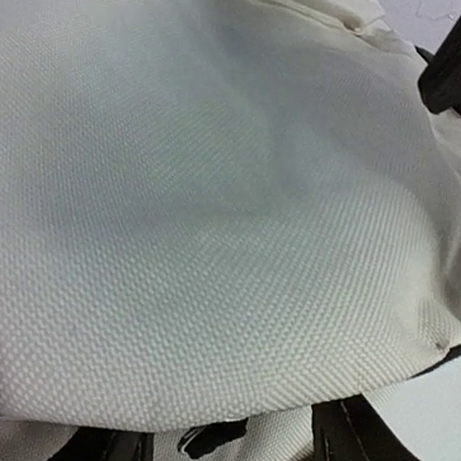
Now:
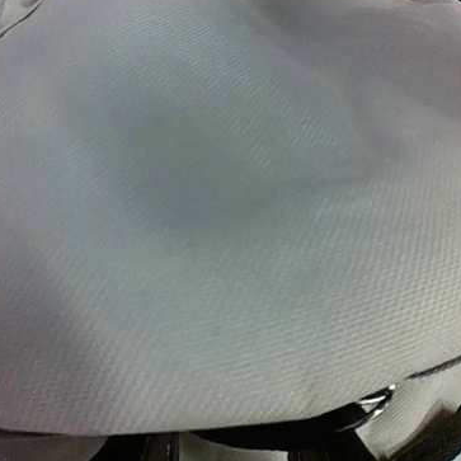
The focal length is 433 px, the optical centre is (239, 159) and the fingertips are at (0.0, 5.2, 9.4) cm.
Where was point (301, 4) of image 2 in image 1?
[256, 29]
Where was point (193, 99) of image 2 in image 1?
[116, 107]
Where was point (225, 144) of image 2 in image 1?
[133, 157]
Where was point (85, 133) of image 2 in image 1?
[1, 122]
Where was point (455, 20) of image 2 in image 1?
[406, 74]
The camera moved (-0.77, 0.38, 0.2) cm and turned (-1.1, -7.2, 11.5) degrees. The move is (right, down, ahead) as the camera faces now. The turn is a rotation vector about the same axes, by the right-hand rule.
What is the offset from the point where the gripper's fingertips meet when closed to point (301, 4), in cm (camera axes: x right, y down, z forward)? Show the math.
Same point in image 1: (256, 29)
Lens distortion: too large to triangulate
Depth: about 15.6 cm
Right of the camera: about 2.4 cm
Down from the camera: about -5.9 cm
Offset = (right, down, depth) - fingertips = (2.4, -5.9, 15.6) - (0.0, 5.2, 9.4) = (2.4, -11.1, 6.2) cm
Between the fingers? no
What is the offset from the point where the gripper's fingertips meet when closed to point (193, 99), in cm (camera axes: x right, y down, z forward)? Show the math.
Same point in image 1: (116, 107)
Lens distortion: too large to triangulate
Depth: about 9.1 cm
Right of the camera = (x - centre x) * depth / focal length = (193 - 239) * 9.1 / 433 = -1.0 cm
Down from the camera = (y - centre y) * depth / focal length = (99 - 159) * 9.1 / 433 = -1.3 cm
Offset = (right, down, depth) - fingertips = (-1.0, -1.3, 9.1) - (0.0, 5.2, 9.4) = (-1.0, -6.5, -0.3) cm
Between the fingers? no
